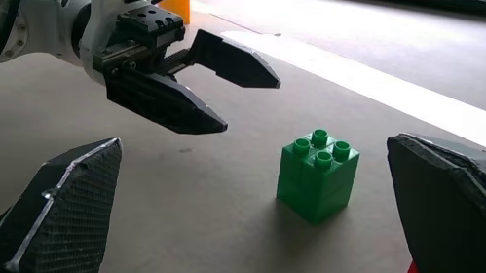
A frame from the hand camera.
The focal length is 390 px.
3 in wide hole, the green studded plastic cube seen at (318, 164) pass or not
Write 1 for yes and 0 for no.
1
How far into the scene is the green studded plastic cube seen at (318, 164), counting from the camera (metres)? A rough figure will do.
0.20 m
